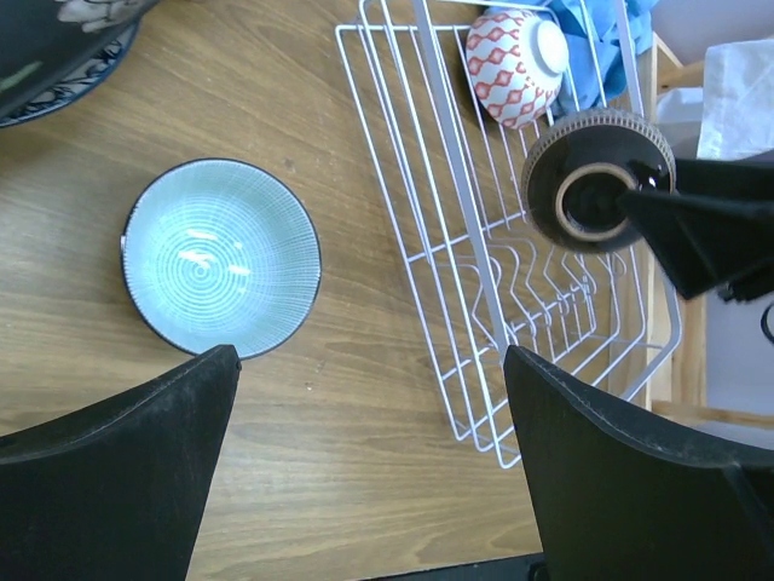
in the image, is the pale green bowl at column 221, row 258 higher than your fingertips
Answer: yes
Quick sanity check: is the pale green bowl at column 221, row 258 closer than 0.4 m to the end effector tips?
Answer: yes
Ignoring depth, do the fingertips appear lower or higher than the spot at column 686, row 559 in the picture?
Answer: higher
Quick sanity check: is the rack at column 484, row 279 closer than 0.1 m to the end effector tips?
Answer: no
